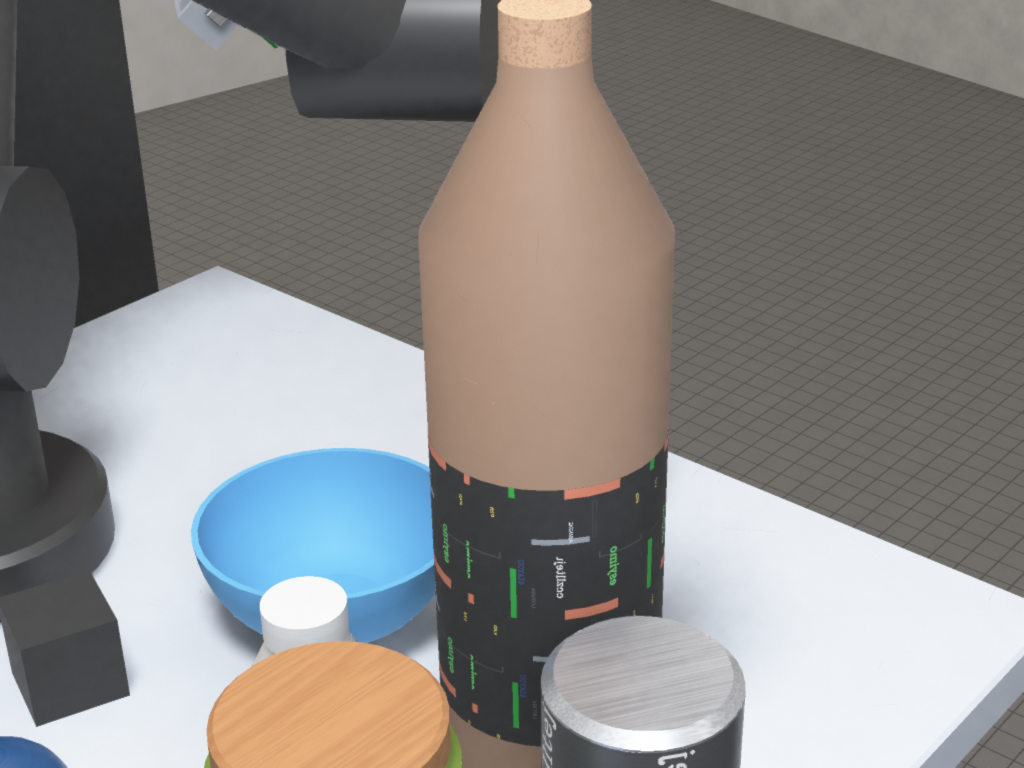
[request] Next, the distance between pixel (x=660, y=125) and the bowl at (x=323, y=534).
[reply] 296.3 centimetres.
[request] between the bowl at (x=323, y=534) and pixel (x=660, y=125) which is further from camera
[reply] Pixel (x=660, y=125).
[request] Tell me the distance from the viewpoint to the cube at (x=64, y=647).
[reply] 68.9 centimetres.
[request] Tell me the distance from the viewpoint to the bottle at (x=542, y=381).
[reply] 54.7 centimetres.
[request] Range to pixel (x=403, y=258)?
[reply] 308.0 centimetres.
